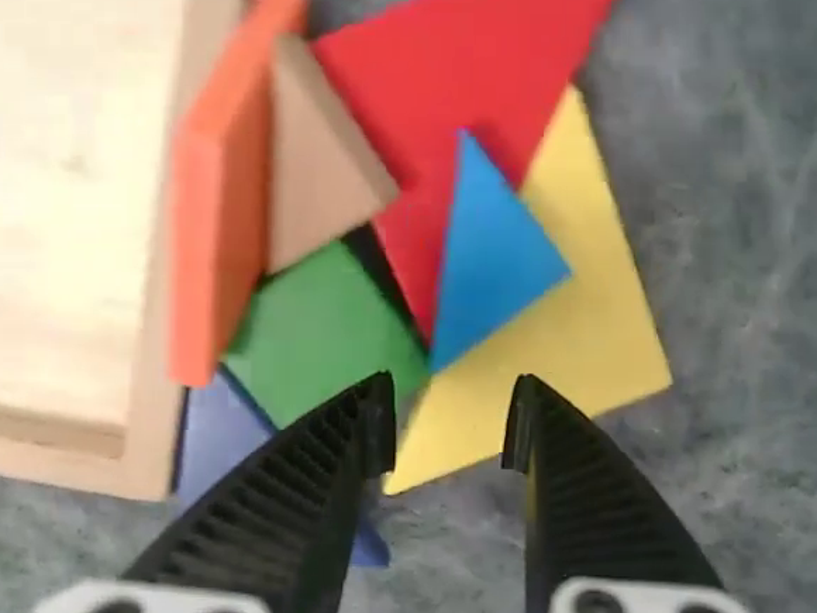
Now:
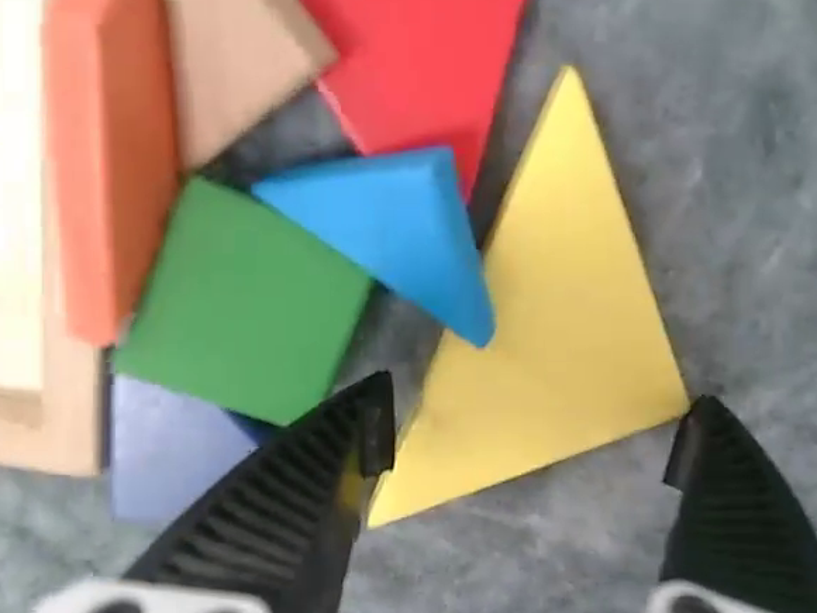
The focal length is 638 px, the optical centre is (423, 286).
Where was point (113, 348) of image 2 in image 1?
[190, 389]
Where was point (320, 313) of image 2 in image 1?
[374, 364]
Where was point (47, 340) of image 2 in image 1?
[135, 380]
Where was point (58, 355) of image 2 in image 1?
[143, 394]
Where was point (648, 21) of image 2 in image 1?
[652, 135]
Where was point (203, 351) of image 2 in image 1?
[271, 393]
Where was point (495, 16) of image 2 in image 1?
[532, 129]
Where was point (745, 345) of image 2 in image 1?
[727, 400]
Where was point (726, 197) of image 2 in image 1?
[712, 277]
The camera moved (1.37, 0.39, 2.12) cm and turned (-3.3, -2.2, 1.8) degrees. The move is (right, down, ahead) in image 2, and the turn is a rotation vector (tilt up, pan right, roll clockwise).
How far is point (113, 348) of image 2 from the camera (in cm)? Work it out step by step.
Same point in image 1: (190, 389)
Lens distortion: small
With the camera's turn undone = (190, 389) rotated by (3.3, 2.2, -1.8) degrees = (222, 357)
Disparity in x = 222 - 113 = 109 px
Pixels from centre = 222 - 423 = -201 px
Depth = (focal length × move right - pixels from centre × move ahead) / disparity = (638 × 1.37 - (-201) × 2.12) / 109 = (874.06 - (-426.12)) / 109 = 1300.18 / 109 = 11.9 cm
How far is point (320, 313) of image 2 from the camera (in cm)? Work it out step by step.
Same point in image 1: (374, 364)
Lens distortion: small
With the camera's turn undone = (374, 364) rotated by (3.3, 2.2, -1.8) degrees = (401, 328)
Disparity in x = 401 - 320 = 81 px
Pixels from centre = 401 - 423 = -22 px
Depth = (focal length × move right - pixels from centre × move ahead) / disparity = (638 × 1.37 - (-22) × 2.12) / 81 = (874.06 - (-46.64)) / 81 = 920.7 / 81 = 11.4 cm
